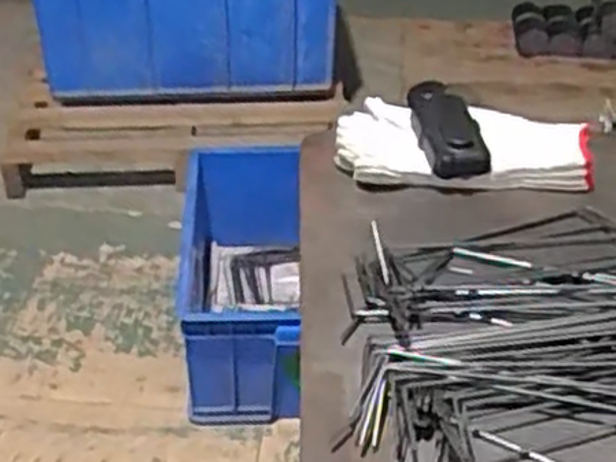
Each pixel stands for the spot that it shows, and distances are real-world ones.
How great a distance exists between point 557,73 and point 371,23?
0.720 meters

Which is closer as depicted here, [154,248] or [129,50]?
[154,248]

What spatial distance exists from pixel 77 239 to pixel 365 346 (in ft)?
5.219

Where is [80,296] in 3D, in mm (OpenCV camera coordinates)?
(-446, 129, 1860)

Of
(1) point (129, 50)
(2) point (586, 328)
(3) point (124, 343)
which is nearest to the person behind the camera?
(2) point (586, 328)

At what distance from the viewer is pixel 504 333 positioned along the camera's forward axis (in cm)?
64.6

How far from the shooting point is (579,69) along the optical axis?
2.428 meters

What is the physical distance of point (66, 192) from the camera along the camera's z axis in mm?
2114

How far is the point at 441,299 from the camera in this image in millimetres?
671

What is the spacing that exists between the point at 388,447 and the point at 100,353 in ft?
4.073

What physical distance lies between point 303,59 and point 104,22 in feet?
1.687

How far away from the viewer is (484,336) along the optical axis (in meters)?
0.645

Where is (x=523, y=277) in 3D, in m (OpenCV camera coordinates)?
(0.155, 0.034, 0.691)

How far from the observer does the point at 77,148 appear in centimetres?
215.8

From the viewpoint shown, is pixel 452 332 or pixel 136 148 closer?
pixel 452 332

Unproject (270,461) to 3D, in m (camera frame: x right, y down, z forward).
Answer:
(-0.060, 0.371, 1.523)

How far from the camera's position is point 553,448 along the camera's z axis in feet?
1.854

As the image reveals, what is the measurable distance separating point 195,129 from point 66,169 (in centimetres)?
30.5

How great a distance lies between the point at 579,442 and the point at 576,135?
34.5 cm

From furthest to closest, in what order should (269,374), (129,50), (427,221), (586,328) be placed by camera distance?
(129,50) → (269,374) → (427,221) → (586,328)

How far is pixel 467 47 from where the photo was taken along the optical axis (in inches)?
97.60

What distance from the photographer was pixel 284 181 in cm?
186.7
